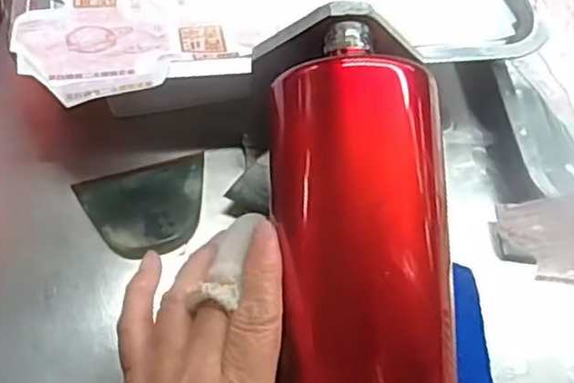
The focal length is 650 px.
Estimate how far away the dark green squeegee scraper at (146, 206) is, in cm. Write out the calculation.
Edges: (72, 190), (204, 156)
Real size ≈ 8.5 cm
Size in pixels = √((204 - 72)² + (190 - 156)²) = 136 px
Distance = focal length × real size / size in pixels = 650 × 8.5 / 136 = 40.6 cm
